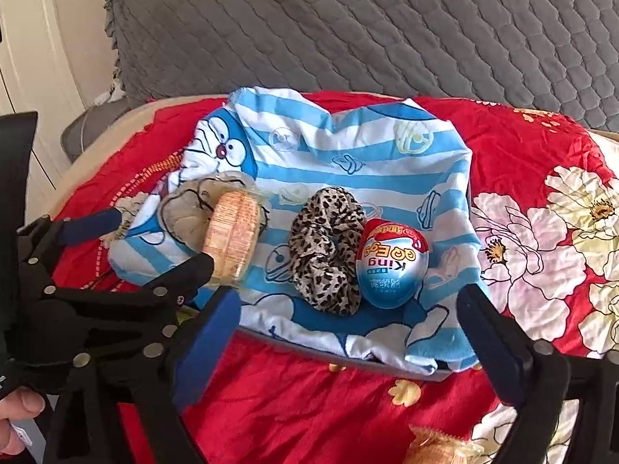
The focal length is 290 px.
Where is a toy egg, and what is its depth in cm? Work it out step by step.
Location: (393, 253)
Edges: (379, 307), (402, 224)
Apparent span = sqrt((402 - 379)**2 + (307 - 224)**2) = 86 px
Actual span ~ 6.1 cm
Depth = focal length * actual span / apparent span = 290 * 6.1 / 86 = 20.6 cm
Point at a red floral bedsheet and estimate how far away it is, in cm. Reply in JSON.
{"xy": [569, 259], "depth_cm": 20.9}
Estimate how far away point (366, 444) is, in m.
0.141
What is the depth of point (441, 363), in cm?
14.7
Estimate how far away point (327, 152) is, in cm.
30.7
